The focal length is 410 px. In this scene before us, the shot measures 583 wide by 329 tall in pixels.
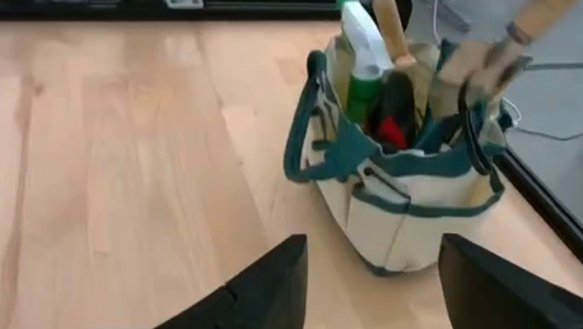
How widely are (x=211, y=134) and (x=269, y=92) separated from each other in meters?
0.108

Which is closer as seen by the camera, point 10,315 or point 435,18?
point 10,315

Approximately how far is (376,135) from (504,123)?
0.358 ft

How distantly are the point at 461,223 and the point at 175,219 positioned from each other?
0.241 meters

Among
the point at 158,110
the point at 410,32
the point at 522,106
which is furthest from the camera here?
the point at 410,32

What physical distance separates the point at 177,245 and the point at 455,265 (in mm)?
297

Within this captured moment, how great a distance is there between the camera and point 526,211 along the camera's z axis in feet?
1.419

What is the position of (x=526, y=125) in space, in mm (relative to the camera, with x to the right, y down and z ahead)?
(1293, -215, 2146)

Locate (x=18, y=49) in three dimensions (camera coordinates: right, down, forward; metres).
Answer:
(-0.322, -0.136, 0.521)

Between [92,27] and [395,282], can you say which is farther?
[92,27]

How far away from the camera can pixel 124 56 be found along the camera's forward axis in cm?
53.9

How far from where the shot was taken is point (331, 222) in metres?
0.389

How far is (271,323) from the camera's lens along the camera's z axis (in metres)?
0.069

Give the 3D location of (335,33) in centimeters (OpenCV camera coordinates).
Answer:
(7.3, -21.2, 67.1)

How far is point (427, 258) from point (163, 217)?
23.0cm

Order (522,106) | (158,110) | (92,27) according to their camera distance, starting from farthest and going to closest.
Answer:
(522,106) > (92,27) > (158,110)

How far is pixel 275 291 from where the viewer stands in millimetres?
72

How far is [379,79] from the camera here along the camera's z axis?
12.76 inches

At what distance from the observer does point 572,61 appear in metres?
2.831

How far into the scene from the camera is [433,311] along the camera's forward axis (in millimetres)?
332

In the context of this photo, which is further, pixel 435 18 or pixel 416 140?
pixel 435 18

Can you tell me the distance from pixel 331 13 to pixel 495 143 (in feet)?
1.623

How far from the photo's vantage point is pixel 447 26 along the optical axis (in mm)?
2940
